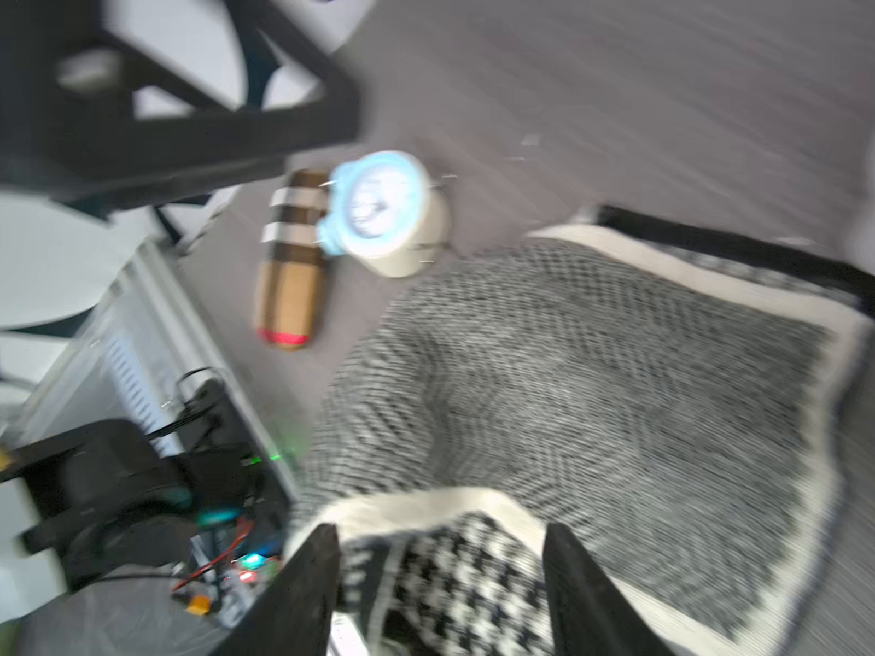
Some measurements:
Q: Can you confirm the scarf at [595, 363] lies to the right of the end effector?
1) No
2) Yes
A: 2
Q: How far must the end effector move forward until its tips are level with the scarf at [595, 363]?
1) 150 millimetres
2) 324 millimetres
A: 1
